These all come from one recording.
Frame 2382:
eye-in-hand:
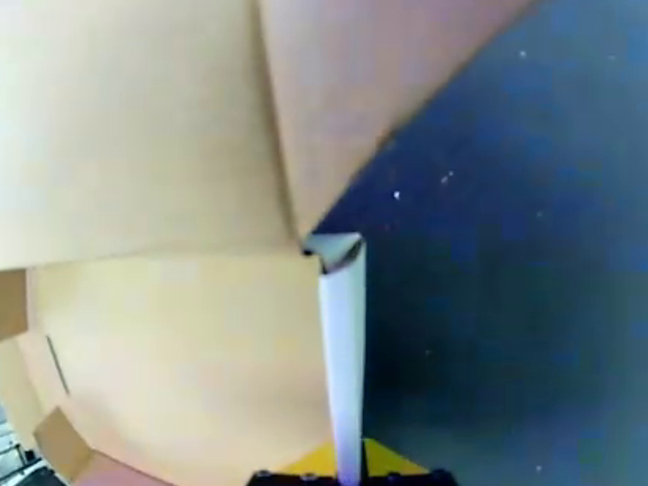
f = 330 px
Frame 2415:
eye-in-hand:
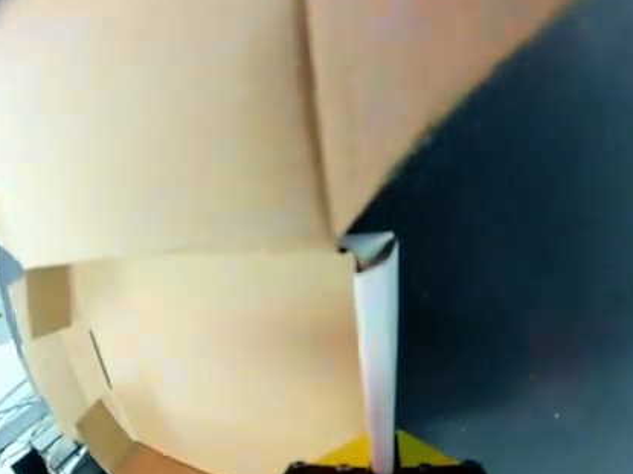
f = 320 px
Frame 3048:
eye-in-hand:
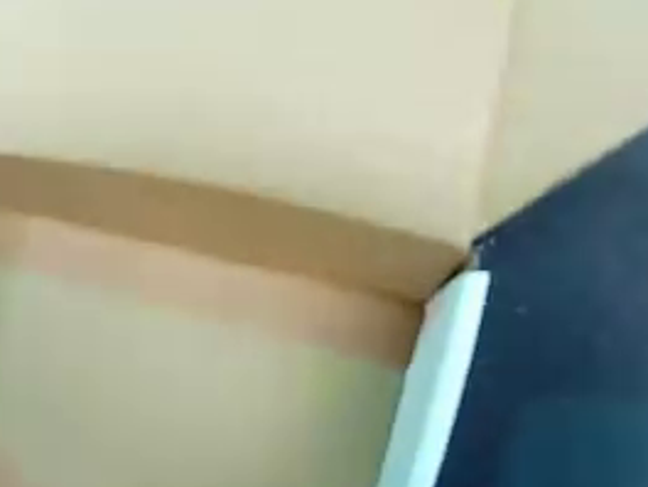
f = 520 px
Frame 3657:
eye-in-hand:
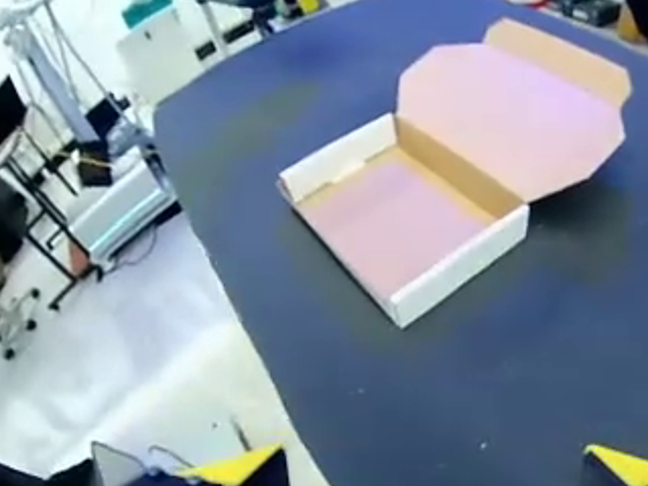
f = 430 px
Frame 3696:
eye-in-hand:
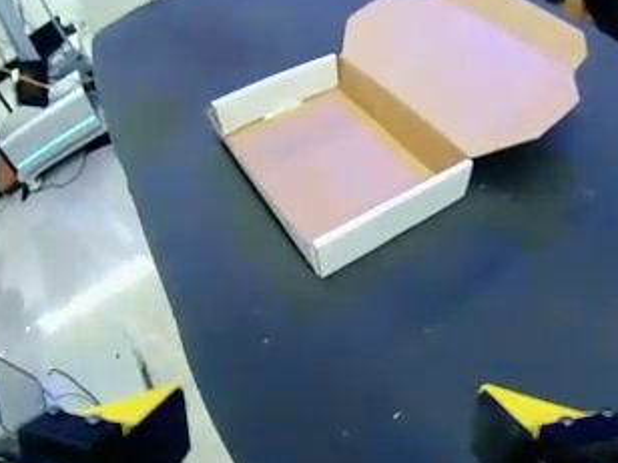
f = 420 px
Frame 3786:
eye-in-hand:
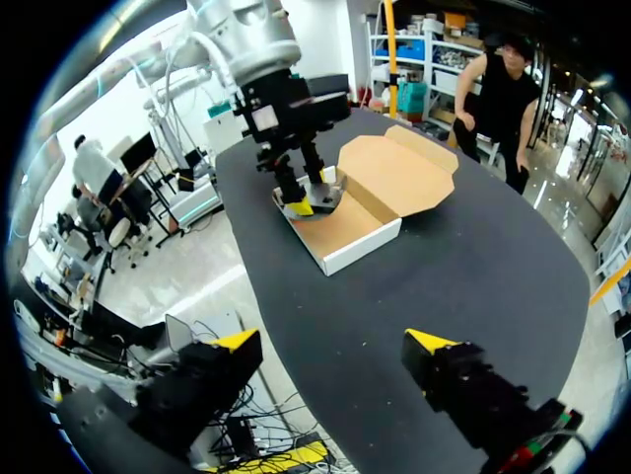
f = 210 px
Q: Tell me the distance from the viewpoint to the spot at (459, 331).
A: Depth: 23.4cm.
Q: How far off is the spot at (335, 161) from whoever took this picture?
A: 50.3cm.
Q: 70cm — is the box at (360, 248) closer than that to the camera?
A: yes
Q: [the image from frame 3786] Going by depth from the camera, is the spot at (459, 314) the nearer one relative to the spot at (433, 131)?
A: yes
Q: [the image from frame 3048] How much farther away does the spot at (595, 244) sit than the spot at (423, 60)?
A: By about 4.4cm.
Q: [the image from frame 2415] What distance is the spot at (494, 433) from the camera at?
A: Depth: 10.3cm.
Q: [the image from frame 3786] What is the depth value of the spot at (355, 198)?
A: Its depth is about 39.9cm.
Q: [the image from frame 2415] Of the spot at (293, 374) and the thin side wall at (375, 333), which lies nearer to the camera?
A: The nearer one is the thin side wall at (375, 333).
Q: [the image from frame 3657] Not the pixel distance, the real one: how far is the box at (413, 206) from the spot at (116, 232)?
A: Straight line: 164.9cm.
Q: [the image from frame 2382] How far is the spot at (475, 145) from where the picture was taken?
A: It's 13.2cm away.
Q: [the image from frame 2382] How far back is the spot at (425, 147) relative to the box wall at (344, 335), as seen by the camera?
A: Roughly 7.5cm farther from the camera.
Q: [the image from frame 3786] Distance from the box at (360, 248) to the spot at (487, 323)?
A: Just about 23.4cm.
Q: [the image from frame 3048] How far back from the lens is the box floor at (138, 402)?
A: Estimated at 12.8cm.
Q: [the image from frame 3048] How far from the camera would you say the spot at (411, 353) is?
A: It's 13.1cm away.
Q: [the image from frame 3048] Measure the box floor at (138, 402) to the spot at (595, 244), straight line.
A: Straight line: 14.1cm.
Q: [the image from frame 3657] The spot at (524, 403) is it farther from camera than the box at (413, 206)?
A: no
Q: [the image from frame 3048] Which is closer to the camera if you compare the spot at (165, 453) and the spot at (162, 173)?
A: The spot at (162, 173) is nearer the lens.
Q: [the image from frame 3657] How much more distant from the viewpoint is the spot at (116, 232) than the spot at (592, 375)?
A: Around 146.2cm deeper.
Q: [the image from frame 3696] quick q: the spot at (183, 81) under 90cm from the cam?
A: yes
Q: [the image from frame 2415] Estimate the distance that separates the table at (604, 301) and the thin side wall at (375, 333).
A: The distance is about 9.8cm.
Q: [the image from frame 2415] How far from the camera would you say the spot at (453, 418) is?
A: The depth is 11.0cm.
